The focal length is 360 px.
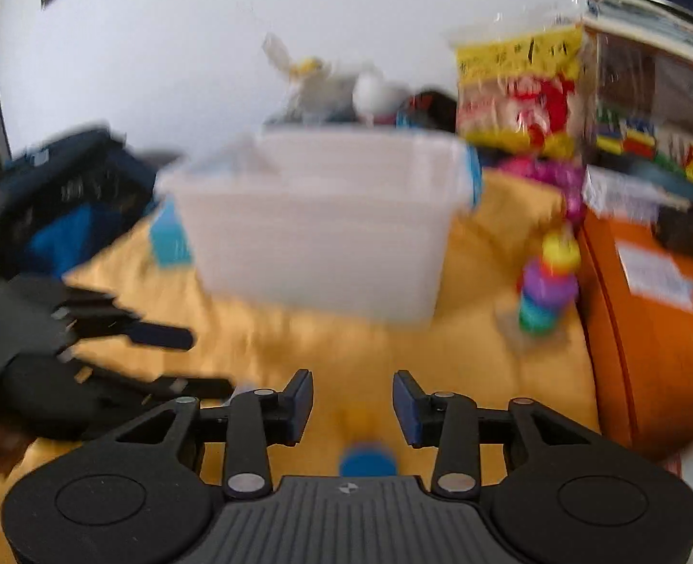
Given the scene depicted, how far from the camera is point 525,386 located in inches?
9.98

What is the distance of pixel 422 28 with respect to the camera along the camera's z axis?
55.6cm

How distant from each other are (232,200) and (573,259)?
274 mm

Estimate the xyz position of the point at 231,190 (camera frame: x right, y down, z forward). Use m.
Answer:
(-0.087, -0.070, 0.256)

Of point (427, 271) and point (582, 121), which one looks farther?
point (582, 121)

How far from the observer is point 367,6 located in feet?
1.859

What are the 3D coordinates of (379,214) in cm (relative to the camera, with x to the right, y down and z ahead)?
(2.3, -4.7, 24.8)

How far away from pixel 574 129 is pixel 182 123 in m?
0.966

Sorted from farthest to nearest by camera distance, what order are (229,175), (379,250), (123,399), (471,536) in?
(229,175)
(379,250)
(123,399)
(471,536)

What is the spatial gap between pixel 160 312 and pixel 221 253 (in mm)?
101

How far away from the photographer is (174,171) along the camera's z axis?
300 mm

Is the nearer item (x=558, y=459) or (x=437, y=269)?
(x=558, y=459)

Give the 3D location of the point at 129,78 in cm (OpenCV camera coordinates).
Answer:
(-66.6, -62.9, 82.0)

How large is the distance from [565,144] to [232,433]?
1.706 ft

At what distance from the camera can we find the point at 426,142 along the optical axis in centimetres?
35.4

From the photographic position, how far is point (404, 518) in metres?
0.046

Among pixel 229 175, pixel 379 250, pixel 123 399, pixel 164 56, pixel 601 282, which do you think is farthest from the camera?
pixel 164 56

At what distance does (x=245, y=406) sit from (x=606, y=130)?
20.79 inches

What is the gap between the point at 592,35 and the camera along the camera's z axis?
278 mm

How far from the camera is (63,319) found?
0.165 m

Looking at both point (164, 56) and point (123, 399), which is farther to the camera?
point (164, 56)

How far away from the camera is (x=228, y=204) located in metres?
0.275

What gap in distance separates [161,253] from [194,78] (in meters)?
0.670
